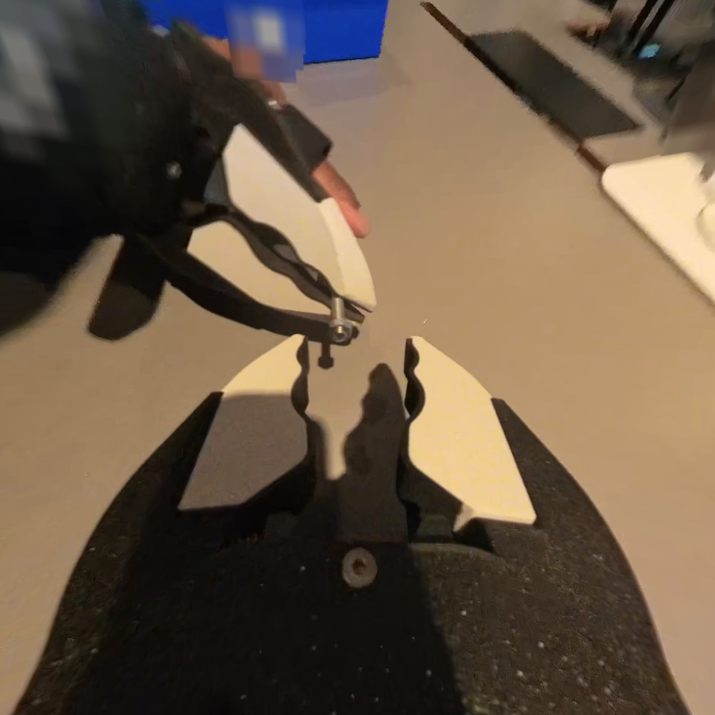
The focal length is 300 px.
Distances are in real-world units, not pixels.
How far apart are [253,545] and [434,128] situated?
0.391 metres

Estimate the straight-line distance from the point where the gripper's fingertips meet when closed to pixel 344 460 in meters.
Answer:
0.072

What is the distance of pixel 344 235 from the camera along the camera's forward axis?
0.440ft

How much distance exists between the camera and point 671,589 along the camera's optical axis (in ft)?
0.491

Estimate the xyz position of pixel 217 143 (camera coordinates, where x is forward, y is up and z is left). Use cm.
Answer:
(11.9, 8.5, 5.6)

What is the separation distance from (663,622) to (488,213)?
281 millimetres

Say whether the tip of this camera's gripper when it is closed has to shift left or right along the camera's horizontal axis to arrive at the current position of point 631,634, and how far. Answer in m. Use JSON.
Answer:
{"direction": "right", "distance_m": 0.042}

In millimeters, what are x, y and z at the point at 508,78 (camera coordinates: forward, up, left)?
(375, 349, -189)

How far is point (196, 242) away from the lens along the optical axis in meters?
0.145

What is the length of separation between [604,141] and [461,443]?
42.5 centimetres

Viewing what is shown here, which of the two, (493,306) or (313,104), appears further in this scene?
(313,104)

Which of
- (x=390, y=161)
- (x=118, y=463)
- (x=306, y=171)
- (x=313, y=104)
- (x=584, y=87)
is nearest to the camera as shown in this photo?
(x=306, y=171)

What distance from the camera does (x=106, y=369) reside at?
0.591ft

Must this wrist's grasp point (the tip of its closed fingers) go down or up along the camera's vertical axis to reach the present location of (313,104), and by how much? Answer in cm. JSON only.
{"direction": "up", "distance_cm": 26.2}

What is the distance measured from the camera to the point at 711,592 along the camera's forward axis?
15.0 cm

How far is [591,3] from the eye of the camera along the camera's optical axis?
6.608 ft

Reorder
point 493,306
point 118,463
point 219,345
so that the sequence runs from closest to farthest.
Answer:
point 118,463, point 219,345, point 493,306

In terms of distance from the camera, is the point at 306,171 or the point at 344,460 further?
the point at 344,460

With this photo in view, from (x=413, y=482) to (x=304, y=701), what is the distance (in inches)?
1.63

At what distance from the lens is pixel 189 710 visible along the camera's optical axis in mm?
36

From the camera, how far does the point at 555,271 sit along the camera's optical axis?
237 millimetres

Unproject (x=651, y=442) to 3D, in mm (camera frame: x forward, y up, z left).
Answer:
(182, -51, -178)

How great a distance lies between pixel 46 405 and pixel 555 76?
609mm

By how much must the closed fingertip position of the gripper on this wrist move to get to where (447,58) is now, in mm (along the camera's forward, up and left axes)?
(242, 374, -116)

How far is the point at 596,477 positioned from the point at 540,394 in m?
0.053

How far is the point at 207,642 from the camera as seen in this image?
0.134 feet

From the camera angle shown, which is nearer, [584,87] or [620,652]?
[620,652]
